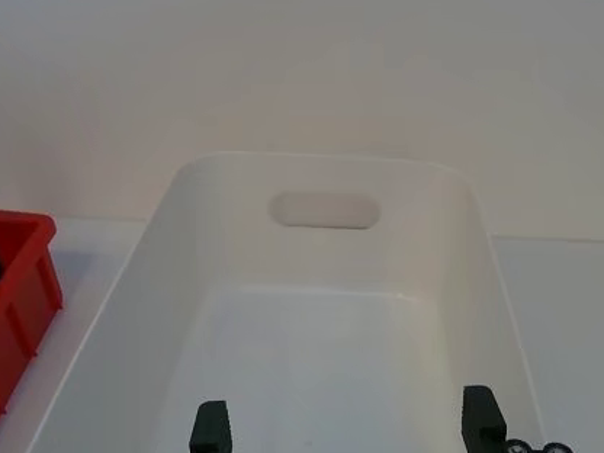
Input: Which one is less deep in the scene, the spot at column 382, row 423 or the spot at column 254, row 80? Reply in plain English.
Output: The spot at column 382, row 423, by the look of it.
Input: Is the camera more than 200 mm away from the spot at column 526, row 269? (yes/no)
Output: yes
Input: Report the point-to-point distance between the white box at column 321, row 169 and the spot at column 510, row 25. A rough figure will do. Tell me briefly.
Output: Best guess: 172 mm.
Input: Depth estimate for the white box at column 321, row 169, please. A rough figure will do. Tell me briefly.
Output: About 395 mm.
